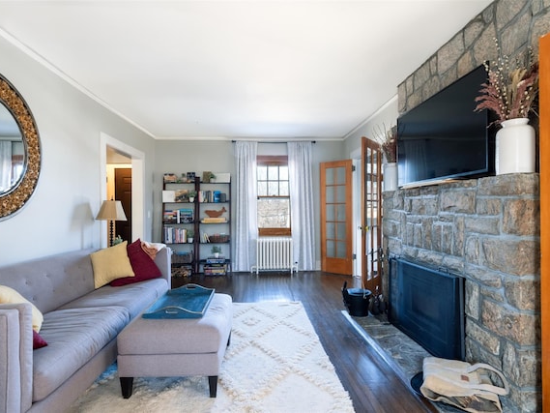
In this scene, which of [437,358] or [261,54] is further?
[261,54]

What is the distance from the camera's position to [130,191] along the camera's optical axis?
6.44 meters

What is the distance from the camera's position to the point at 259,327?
3003 millimetres

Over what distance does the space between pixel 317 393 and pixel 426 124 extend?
7.52 feet

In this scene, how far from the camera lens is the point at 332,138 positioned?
230 inches

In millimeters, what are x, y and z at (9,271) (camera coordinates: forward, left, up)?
(2016, 1944, -473)

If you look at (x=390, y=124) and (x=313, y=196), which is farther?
(x=313, y=196)

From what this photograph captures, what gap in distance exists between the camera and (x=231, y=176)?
5.66 m

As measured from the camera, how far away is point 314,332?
9.53 ft

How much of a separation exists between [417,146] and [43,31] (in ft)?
10.7

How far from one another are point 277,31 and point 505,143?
68.6 inches

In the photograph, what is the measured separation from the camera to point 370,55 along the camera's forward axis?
2.68 m

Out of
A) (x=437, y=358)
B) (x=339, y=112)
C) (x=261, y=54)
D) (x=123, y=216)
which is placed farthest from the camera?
(x=339, y=112)

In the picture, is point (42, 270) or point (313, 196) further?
point (313, 196)

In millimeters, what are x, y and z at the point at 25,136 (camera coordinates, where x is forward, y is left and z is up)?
(2385, 2153, 600)

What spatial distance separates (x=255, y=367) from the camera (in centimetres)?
226

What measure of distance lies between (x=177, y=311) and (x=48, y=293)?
119cm

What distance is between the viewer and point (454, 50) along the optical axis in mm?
2441

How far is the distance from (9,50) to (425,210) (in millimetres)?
3782

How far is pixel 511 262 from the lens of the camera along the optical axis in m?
1.71

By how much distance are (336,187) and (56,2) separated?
471 centimetres

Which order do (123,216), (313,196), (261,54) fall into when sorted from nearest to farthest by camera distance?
(261,54) → (123,216) → (313,196)

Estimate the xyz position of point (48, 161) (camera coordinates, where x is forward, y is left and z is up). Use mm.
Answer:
(2688, 2194, 440)
